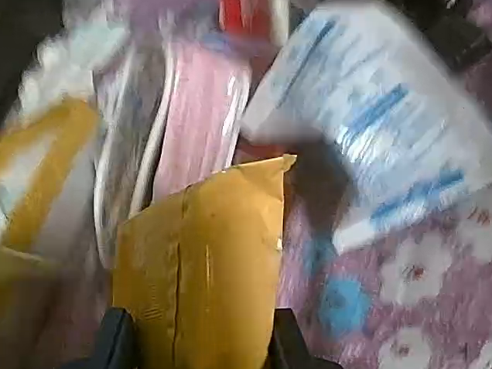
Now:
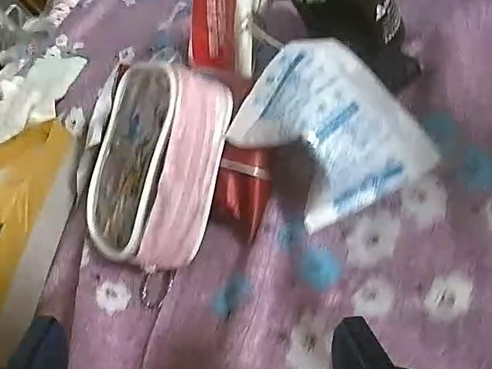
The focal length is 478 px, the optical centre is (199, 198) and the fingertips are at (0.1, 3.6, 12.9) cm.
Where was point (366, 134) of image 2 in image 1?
[414, 128]
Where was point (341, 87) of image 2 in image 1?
[383, 66]
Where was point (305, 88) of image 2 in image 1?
[334, 68]
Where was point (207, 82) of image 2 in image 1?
[217, 59]
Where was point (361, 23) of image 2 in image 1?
out of view
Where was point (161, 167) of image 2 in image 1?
[156, 161]
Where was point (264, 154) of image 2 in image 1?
[285, 149]
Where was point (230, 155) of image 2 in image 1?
[246, 148]
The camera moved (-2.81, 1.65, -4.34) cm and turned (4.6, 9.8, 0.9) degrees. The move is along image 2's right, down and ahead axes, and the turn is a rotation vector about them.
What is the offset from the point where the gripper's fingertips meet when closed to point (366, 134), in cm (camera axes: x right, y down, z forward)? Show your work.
In image 1: (414, 128)
Lens distortion: too large to triangulate
Depth by eye: about 19.1 cm
Right of the camera: about 7.0 cm
Down from the camera: about -2.7 cm
From the fingertips = (right, down, depth) - fingertips = (7.0, -2.7, 19.1) - (0.1, 3.6, 12.9) = (6.9, -6.3, 6.2) cm
Would closing now pinch that exact spot? no
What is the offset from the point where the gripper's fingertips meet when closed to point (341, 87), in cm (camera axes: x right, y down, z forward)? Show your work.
In image 1: (383, 66)
Lens distortion: noticeable, but triangulation still works here
With the camera's turn undone = (383, 66) rotated by (-4.6, -9.8, -0.9) degrees = (290, 110)
Disparity in x = 290 - 341 = -51 px
Pixels from centre = 290 - 199 = 91 px
Depth = (focal length * move right - pixels from centre * move ahead) / disparity = (478 * (-2.81) - 91 * (-4.34)) / (-51) = (-1343.18 - (-394.94)) / (-51) = -948.24 / (-51) = 18.6 cm
Right of the camera: about 5.8 cm
Down from the camera: about -4.5 cm
From the fingertips = (right, down, depth) - fingertips = (5.8, -4.5, 18.6) - (0.1, 3.6, 12.9) = (5.7, -8.1, 5.7) cm
Would closing now pinch that exact spot? no
